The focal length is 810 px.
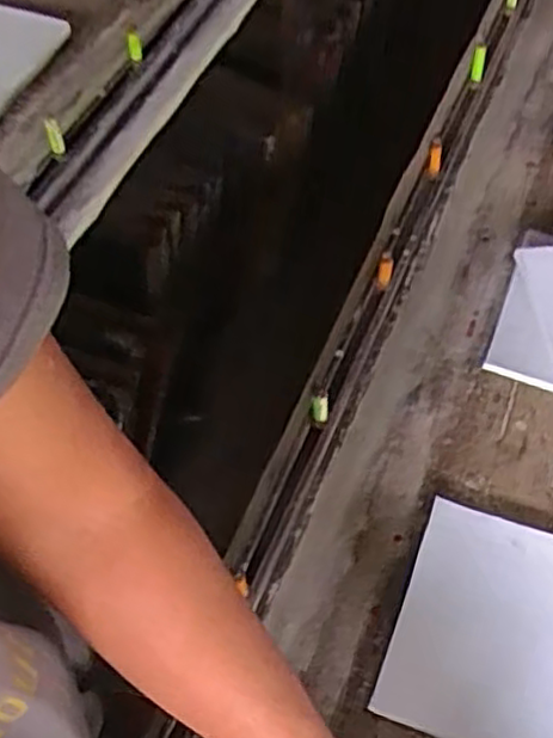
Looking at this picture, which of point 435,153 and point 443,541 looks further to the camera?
point 435,153

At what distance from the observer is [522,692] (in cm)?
60.5

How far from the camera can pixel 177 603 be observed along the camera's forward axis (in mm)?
444

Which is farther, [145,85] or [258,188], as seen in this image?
[258,188]

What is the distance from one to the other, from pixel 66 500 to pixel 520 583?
16.37 inches

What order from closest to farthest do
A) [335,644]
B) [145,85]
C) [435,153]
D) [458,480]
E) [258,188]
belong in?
[335,644], [458,480], [435,153], [145,85], [258,188]

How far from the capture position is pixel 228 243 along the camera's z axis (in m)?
1.782

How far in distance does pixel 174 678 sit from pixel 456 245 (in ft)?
2.103

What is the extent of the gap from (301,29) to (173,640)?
5.011 feet

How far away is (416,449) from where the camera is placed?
0.759 m

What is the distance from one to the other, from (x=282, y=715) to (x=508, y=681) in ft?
0.829

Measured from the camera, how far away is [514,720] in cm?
59.0

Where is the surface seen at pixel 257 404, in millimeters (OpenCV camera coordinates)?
(-35, 84, 1754)

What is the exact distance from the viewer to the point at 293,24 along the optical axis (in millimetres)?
1738

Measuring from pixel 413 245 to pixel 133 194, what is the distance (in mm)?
805

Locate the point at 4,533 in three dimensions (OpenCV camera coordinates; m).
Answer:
(-0.134, 0.084, 0.411)

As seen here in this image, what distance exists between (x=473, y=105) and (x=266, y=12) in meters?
0.802

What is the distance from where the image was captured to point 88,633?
17.69 inches

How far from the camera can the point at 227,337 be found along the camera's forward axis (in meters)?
1.784

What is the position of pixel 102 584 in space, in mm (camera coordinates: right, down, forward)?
(-93, 117, 431)

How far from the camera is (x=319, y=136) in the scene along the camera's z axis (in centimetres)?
182.5

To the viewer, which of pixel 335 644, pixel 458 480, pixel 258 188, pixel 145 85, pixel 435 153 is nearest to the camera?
pixel 335 644
